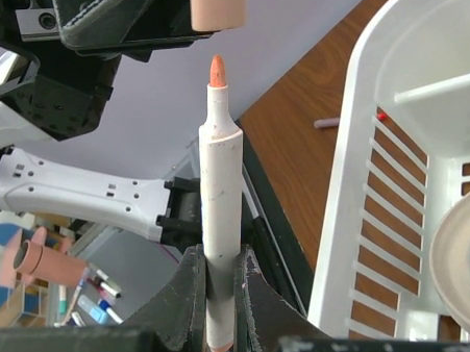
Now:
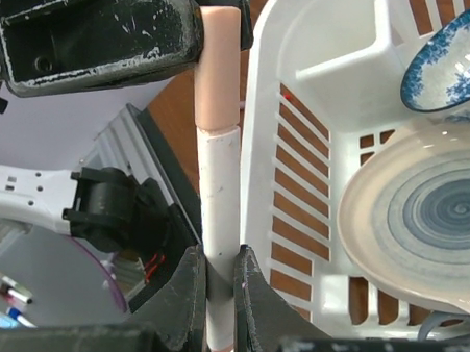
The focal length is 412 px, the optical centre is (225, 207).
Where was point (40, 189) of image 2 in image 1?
[136, 196]
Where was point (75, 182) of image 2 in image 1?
[168, 191]
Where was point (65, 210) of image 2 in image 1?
[158, 217]
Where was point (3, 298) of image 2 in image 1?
[96, 289]
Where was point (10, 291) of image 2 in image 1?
[102, 284]
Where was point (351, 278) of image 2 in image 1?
[442, 317]
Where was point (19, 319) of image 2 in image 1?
[108, 311]
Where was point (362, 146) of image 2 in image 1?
[464, 173]
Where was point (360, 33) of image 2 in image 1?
out of view
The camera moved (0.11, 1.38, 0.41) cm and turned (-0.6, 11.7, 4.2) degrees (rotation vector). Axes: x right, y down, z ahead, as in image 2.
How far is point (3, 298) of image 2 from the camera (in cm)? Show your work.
In image 1: (96, 289)
Lens distortion: small
Corrected for the turn = (96, 289) rotated by (0.6, -11.7, -4.2) degrees = (3, 305)
Shift in y = 305 − 298 = 7 px, too small to triangulate
Depth ≈ 73.2 cm
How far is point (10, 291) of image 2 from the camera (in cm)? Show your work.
In image 1: (102, 284)
Lens distortion: small
Corrected for the turn = (102, 284) rotated by (0.6, -11.7, -4.2) degrees = (10, 299)
Shift in y = 299 − 291 = 8 px, too small to triangulate
Depth ≈ 72.4 cm
